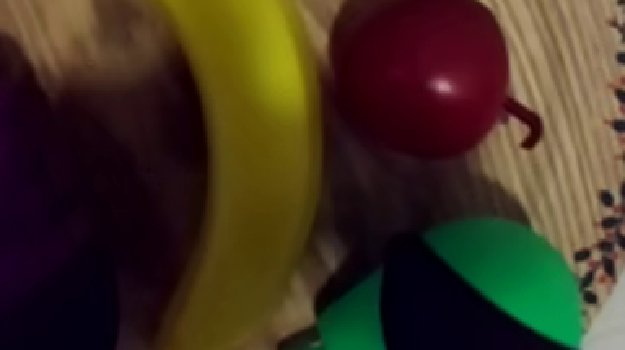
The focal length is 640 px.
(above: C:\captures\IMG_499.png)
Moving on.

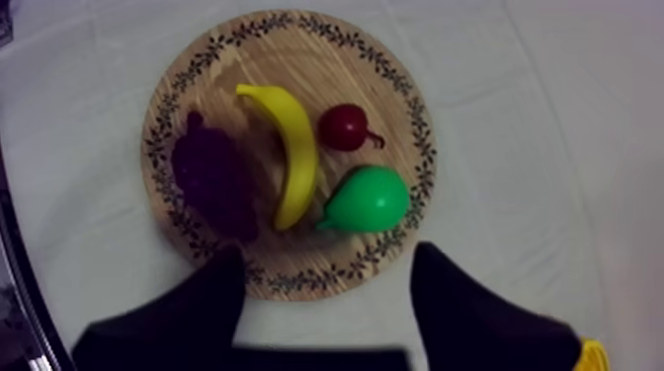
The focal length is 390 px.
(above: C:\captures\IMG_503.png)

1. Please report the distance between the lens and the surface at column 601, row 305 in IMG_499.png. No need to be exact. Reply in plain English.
The estimated depth of the surface at column 601, row 305 in IMG_499.png from the camera is 220mm.
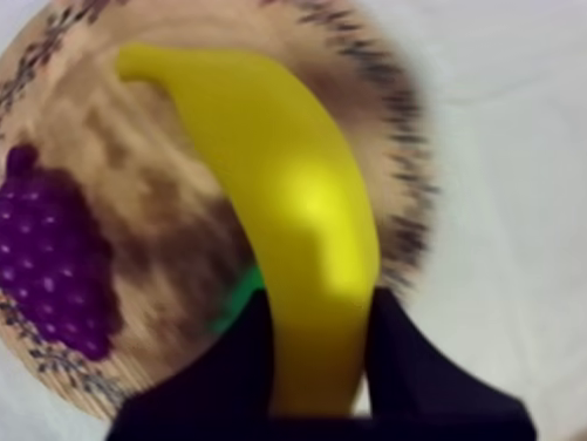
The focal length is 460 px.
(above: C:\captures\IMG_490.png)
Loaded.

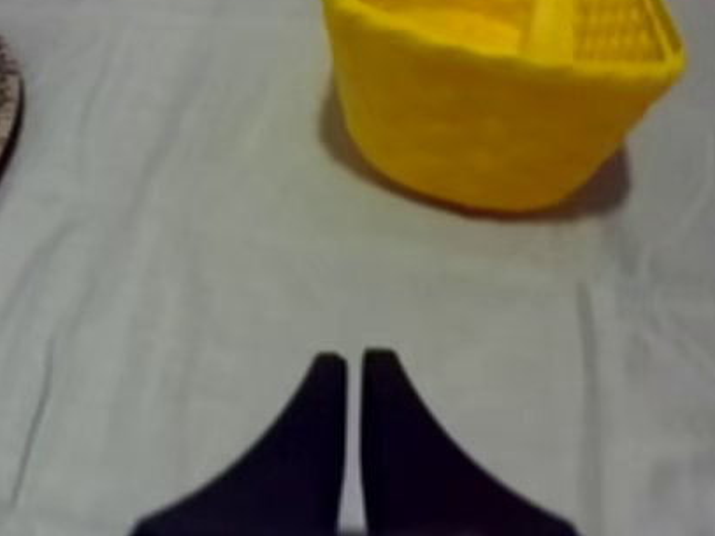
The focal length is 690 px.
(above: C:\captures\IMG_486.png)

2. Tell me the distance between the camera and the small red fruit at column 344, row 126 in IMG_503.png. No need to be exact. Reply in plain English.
From where the picture was taken, the small red fruit at column 344, row 126 in IMG_503.png is about 355mm away.
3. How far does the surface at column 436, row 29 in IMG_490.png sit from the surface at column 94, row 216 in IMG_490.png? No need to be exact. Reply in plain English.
In the real scene, the surface at column 94, row 216 in IMG_490.png and the surface at column 436, row 29 in IMG_490.png are separated by 248mm, point to point.
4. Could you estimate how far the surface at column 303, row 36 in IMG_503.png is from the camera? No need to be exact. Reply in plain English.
Measured from the camera, the surface at column 303, row 36 in IMG_503.png is 389mm away.
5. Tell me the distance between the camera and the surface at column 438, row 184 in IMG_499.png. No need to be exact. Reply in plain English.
The camera's distance to the surface at column 438, row 184 in IMG_499.png comes out to 204mm.
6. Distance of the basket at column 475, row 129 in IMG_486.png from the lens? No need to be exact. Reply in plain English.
Measured from the camera, the basket at column 475, row 129 in IMG_486.png is 301mm away.
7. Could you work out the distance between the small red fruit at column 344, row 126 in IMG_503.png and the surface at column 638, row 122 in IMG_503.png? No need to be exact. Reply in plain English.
A string stretched from the small red fruit at column 344, row 126 in IMG_503.png to the surface at column 638, row 122 in IMG_503.png would measure 402mm.
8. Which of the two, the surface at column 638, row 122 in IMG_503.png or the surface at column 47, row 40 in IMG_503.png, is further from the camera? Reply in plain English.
Between the surface at column 638, row 122 in IMG_503.png and the surface at column 47, row 40 in IMG_503.png, the greater distance from the camera belongs to the surface at column 638, row 122 in IMG_503.png.
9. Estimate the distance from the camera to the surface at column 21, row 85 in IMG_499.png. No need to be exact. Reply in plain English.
The camera's distance to the surface at column 21, row 85 in IMG_499.png comes out to 167mm.
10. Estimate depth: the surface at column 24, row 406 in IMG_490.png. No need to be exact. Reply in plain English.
The camera is separated from the surface at column 24, row 406 in IMG_490.png by 251mm.
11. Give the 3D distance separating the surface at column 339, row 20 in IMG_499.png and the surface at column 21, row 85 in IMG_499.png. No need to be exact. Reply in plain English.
The straight-line distance between the surface at column 339, row 20 in IMG_499.png and the surface at column 21, row 85 in IMG_499.png is 96mm.
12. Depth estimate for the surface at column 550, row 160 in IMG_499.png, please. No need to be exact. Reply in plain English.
Along the camera's viewing axis, the surface at column 550, row 160 in IMG_499.png is 206mm out.
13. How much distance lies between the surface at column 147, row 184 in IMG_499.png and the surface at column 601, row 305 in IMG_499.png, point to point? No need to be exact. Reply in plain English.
A string stretched from the surface at column 147, row 184 in IMG_499.png to the surface at column 601, row 305 in IMG_499.png would measure 170mm.
